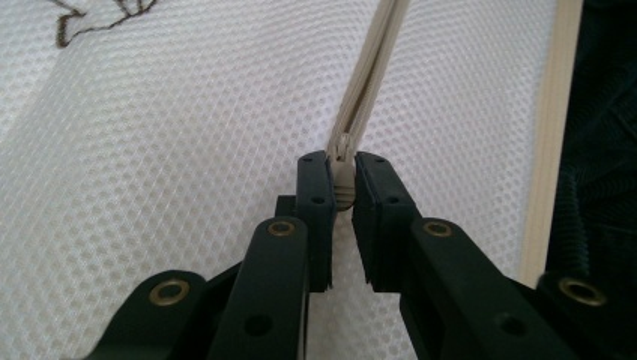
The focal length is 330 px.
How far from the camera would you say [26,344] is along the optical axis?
0.103 metres

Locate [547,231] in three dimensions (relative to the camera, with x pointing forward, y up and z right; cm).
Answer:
(14.4, -2.3, 10.2)

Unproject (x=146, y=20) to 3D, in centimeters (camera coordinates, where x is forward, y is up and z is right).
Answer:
(13.6, 6.8, -7.3)

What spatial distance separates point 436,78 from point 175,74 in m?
0.116

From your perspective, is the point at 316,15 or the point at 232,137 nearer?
the point at 232,137

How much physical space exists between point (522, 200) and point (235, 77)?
0.137 meters

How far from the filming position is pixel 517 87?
16.1cm

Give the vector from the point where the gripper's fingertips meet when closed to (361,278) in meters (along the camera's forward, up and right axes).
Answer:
(0.002, -0.032, 0.005)

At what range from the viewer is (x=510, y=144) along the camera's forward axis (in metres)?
0.152

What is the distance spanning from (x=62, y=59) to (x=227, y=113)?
0.219 ft

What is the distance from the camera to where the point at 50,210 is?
0.112m

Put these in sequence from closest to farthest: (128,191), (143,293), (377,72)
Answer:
(143,293) → (128,191) → (377,72)

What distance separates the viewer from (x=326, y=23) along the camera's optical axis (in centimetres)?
15.0

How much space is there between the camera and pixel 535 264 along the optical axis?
5.46 inches

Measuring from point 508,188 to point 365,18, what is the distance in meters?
0.102

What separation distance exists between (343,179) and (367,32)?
0.083 metres

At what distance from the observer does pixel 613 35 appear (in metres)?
0.199

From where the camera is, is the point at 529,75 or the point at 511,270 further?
the point at 529,75

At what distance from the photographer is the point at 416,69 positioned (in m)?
0.152

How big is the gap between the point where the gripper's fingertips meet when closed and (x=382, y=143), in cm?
3.5

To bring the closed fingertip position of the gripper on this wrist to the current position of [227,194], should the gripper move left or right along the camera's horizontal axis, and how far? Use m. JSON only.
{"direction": "left", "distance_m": 0.044}

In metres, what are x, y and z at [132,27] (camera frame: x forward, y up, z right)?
(0.134, 0.064, -0.077)

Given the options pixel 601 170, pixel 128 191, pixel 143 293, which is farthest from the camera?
pixel 601 170

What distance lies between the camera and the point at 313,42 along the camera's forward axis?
0.146 metres

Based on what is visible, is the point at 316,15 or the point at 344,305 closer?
the point at 344,305

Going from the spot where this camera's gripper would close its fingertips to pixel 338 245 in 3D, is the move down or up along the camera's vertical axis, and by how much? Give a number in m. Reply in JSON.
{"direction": "down", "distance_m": 0.021}

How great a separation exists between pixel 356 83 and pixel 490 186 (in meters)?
0.075
